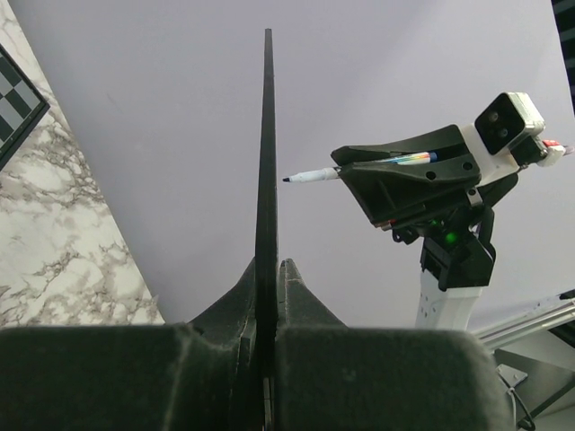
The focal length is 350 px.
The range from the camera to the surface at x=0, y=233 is 16.2 inches.
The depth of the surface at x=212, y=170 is 28.1 inches.
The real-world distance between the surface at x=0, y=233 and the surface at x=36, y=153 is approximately 6.6 inches.
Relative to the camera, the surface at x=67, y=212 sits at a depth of 21.5 inches.
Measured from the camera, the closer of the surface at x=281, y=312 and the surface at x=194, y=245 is the surface at x=281, y=312.
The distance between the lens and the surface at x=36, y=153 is 20.7 inches.
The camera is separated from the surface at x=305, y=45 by 26.7 inches.
